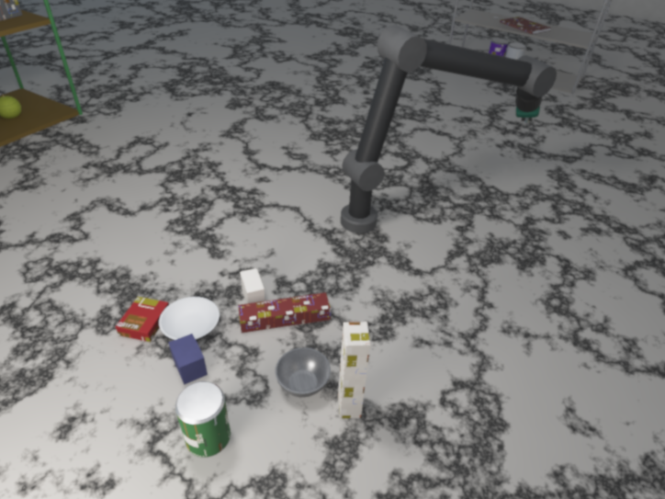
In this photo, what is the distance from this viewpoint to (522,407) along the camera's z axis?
903 millimetres

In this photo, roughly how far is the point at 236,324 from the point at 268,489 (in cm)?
34.8

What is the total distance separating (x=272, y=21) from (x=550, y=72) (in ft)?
6.116

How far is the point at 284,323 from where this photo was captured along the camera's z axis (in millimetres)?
1022

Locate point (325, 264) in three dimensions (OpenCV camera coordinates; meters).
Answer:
(-0.016, 0.035, 1.182)

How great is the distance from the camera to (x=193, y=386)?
0.788 m

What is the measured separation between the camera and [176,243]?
47.98 inches

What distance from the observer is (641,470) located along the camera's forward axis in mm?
818

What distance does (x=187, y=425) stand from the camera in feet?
2.459

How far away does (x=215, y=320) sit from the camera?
1013 millimetres

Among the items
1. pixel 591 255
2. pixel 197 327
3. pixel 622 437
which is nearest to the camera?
pixel 622 437

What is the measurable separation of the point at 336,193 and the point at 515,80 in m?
0.546

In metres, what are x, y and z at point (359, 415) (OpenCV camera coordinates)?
(0.048, 0.292, 0.871)

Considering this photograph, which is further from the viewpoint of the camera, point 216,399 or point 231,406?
point 231,406

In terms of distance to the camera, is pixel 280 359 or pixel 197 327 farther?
pixel 197 327

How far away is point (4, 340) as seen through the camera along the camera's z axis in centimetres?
98.0

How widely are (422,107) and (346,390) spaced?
1346mm
